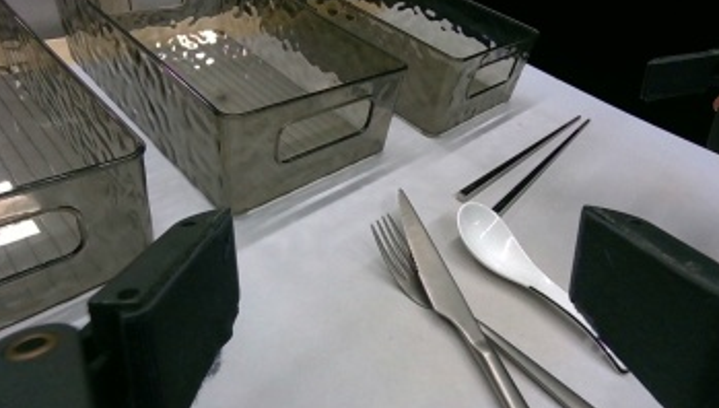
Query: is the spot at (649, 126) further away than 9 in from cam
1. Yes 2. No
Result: 1.
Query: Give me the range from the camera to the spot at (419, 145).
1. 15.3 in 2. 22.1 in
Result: 1.
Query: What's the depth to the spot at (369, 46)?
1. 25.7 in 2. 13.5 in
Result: 2.
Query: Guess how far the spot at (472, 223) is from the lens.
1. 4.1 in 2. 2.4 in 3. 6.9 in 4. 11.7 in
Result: 4.
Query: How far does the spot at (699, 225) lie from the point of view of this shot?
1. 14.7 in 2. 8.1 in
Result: 1.
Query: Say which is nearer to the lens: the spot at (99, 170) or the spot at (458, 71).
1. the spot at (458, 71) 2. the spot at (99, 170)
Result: 2.
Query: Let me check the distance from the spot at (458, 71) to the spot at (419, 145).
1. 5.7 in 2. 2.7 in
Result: 2.
